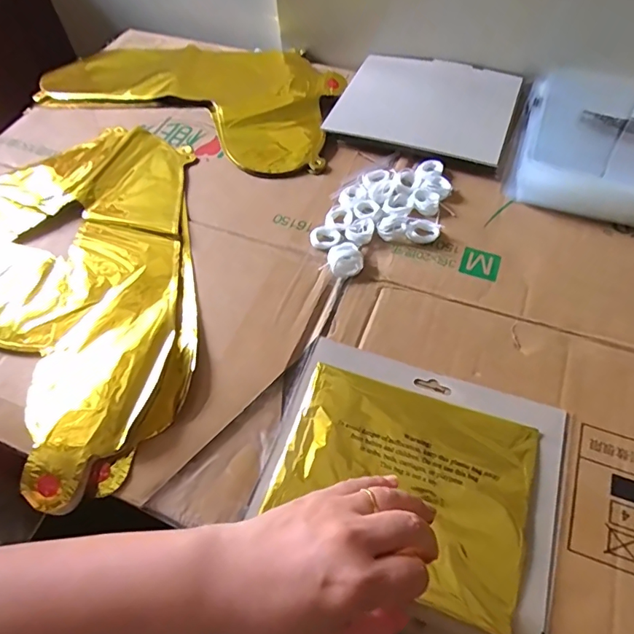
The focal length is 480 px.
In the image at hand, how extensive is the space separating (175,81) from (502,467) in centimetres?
60.6

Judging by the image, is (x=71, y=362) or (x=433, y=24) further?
(x=433, y=24)

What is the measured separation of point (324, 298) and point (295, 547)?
0.733 feet

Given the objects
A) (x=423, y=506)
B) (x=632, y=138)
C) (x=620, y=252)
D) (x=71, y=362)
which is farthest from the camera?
(x=632, y=138)

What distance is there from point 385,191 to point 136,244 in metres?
0.251

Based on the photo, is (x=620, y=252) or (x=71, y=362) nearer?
(x=71, y=362)

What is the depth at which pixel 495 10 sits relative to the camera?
74.8cm

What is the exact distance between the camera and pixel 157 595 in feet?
0.779

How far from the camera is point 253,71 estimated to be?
64.6cm

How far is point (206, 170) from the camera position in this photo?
1.771 ft

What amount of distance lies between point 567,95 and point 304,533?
1.851 feet

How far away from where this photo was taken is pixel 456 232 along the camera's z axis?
0.463 meters

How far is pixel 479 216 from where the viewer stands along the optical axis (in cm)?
47.6

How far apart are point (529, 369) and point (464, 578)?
164 mm

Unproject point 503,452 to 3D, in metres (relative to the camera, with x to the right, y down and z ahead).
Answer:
(0.131, 0.095, 0.336)

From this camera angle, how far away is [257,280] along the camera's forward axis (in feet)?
1.420

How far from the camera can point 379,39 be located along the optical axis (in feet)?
2.322

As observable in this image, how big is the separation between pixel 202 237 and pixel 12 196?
22.1 cm

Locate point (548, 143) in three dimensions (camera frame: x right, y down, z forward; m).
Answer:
(0.242, -0.182, 0.499)

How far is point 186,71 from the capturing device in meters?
0.655

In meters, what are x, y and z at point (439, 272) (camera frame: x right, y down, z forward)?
(0.111, -0.041, 0.434)

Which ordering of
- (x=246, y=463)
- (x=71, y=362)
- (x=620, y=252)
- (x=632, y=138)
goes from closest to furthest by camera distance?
(x=246, y=463), (x=71, y=362), (x=620, y=252), (x=632, y=138)
